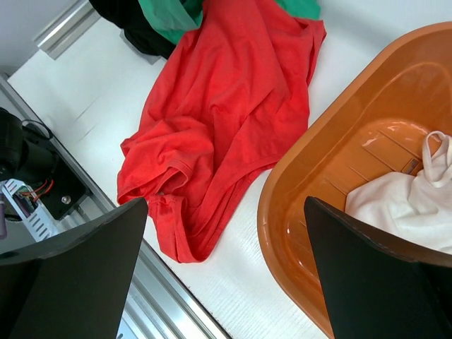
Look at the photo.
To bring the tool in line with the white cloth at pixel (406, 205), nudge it right.
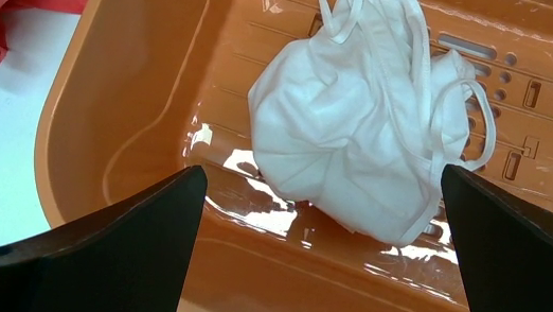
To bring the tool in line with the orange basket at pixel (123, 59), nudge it left.
